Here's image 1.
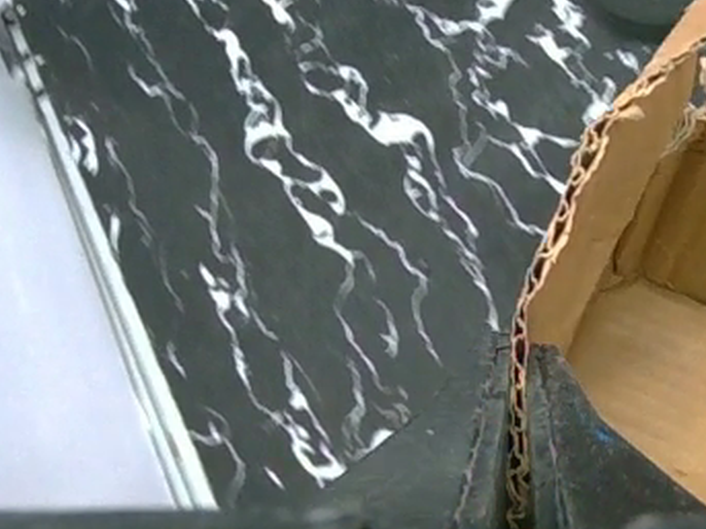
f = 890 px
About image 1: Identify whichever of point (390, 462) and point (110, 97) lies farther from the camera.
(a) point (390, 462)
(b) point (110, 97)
(b)
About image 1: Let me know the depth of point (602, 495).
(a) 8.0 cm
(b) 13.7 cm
(a)
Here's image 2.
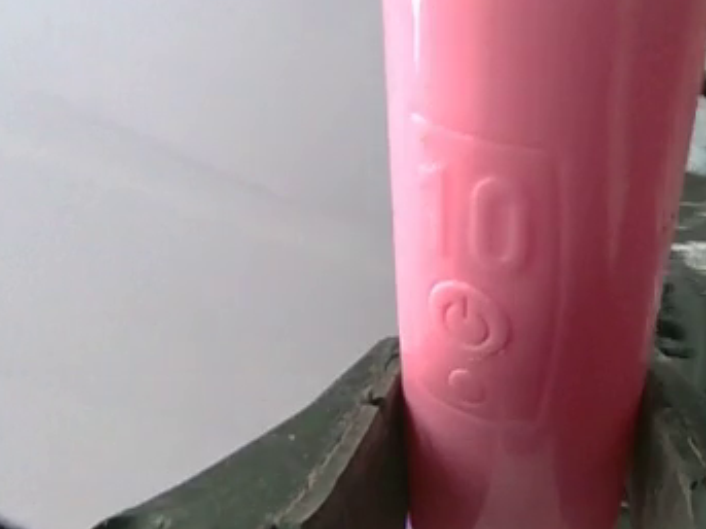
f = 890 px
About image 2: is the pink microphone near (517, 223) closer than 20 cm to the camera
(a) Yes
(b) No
(a)
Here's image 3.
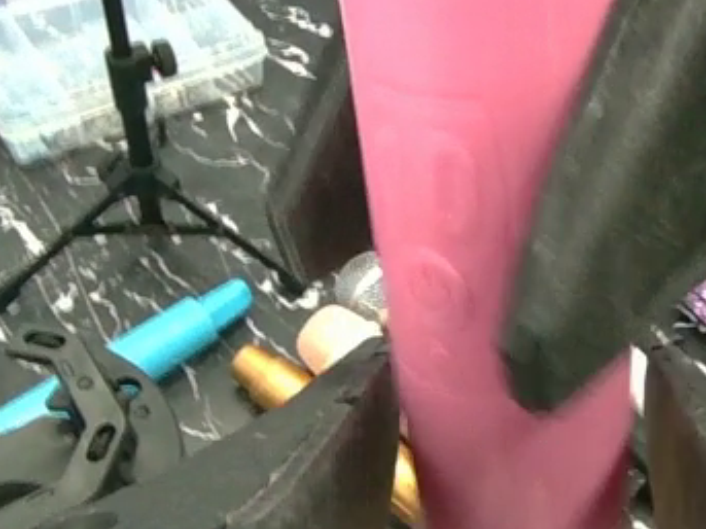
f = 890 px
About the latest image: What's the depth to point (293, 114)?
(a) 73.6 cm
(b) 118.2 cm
(a)
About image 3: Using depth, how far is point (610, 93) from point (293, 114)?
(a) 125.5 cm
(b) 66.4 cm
(b)
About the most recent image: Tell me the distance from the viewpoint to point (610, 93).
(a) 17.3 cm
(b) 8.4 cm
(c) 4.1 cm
(b)
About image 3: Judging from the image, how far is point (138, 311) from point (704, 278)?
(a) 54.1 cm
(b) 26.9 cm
(a)
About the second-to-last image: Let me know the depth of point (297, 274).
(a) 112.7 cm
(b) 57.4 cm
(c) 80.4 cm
(c)
